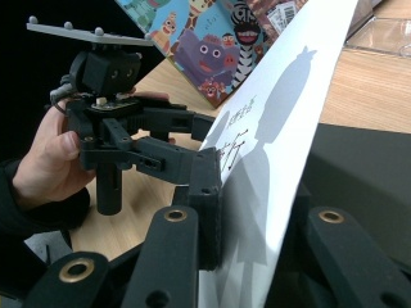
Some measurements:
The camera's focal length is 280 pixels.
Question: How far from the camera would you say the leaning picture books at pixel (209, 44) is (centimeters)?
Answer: About 32.6 centimeters.

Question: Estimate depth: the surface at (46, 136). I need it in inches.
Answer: Maybe 8.9 inches.

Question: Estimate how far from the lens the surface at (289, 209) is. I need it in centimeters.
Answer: 6.6 centimeters or so.

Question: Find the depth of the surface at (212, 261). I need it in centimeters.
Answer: 8.0 centimeters from the camera.

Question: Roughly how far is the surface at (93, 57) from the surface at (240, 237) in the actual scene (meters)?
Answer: About 0.196 meters, straight-line.

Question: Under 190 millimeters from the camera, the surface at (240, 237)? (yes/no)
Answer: yes

